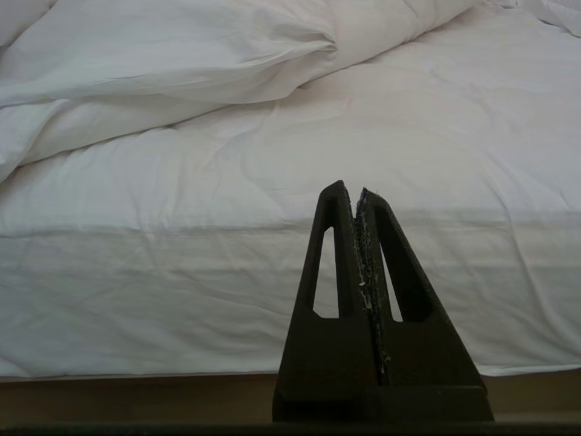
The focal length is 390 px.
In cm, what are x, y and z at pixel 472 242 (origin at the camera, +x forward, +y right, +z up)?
(37.1, 18.1, -2.4)

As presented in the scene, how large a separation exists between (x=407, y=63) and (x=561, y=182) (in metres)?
0.379

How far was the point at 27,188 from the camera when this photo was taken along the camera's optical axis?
42.6cm

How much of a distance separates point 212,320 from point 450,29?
2.550 ft

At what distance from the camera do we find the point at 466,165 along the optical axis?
0.394 meters

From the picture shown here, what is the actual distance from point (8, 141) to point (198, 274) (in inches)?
8.75

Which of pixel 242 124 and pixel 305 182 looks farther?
pixel 242 124

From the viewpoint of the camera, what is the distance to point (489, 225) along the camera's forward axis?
365 mm

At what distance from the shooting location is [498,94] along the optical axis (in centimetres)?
53.0

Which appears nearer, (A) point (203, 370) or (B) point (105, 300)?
(B) point (105, 300)

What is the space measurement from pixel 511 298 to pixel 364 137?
9.51 inches

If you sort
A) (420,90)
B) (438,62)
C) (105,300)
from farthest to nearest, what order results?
(438,62)
(420,90)
(105,300)

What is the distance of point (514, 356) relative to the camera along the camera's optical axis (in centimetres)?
44.5

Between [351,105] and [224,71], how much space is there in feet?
0.614

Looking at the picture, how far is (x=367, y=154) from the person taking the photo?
0.422 meters

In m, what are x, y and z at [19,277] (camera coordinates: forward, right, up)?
(0.438, -0.286, -0.063)

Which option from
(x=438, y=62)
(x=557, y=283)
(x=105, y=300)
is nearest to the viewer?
(x=557, y=283)

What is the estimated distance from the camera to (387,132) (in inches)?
17.87

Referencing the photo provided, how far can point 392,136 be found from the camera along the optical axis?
1.468 feet

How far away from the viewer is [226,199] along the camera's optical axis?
397 mm

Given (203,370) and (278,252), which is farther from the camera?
(203,370)

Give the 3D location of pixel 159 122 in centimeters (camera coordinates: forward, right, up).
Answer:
(48.8, -15.8, 11.6)

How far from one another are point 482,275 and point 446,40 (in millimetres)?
580
